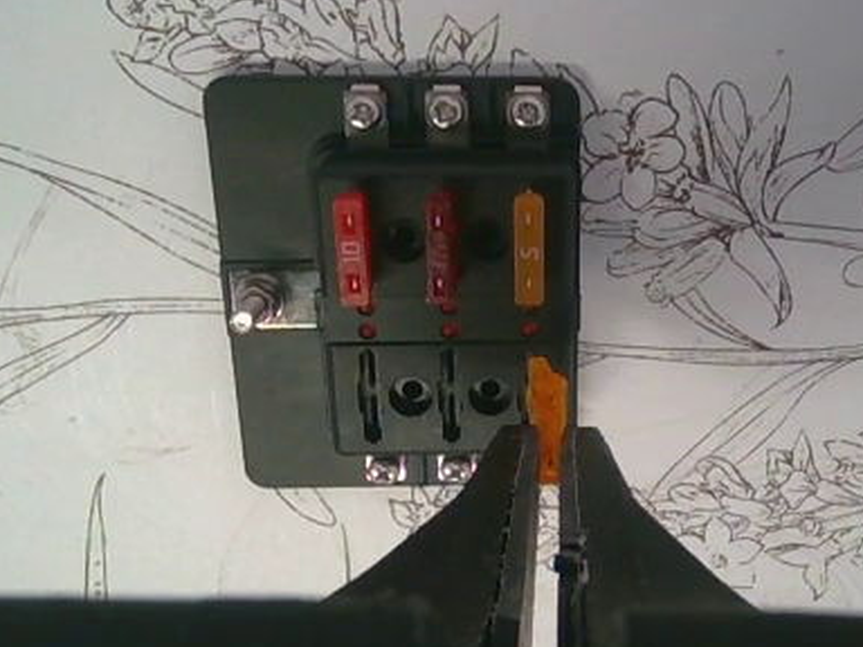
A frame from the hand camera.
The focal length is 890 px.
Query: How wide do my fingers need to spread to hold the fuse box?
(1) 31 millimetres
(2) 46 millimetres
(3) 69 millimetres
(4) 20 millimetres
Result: 3
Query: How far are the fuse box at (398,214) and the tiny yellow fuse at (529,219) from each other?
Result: 24 millimetres
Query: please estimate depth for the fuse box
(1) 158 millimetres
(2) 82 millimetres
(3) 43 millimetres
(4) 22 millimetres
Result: 1
